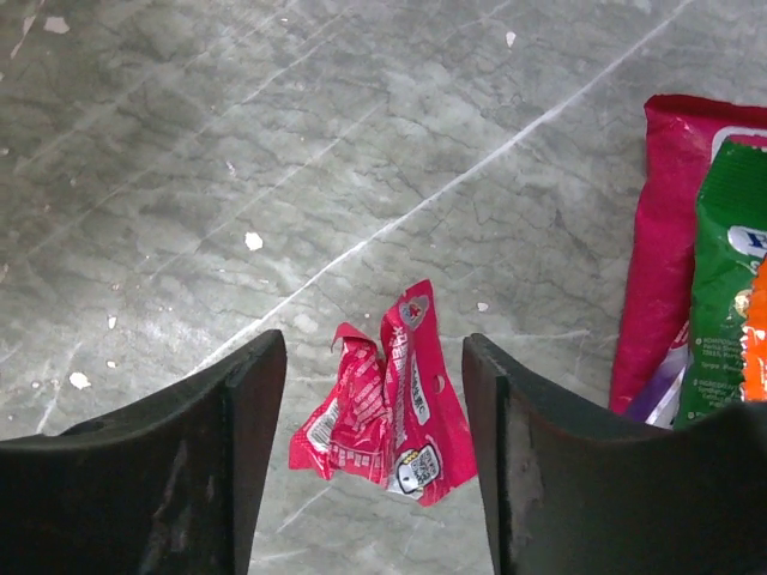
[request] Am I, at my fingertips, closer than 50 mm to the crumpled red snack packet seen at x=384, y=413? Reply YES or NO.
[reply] YES
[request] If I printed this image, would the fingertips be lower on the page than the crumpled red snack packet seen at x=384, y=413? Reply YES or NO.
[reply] NO
